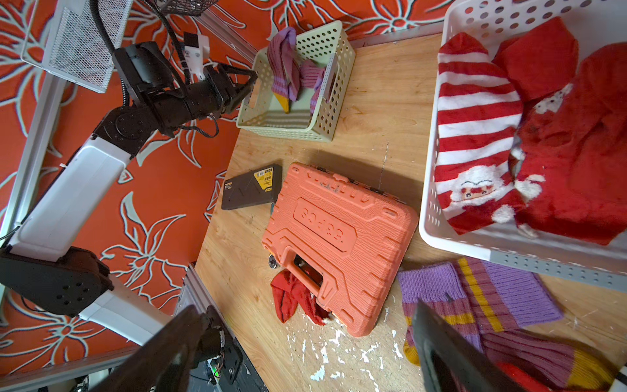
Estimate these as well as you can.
(1) How long is the striped Santa sock, measured along its longest visible side? Answer in a sentence.
Solution: It's about 21.4cm long.
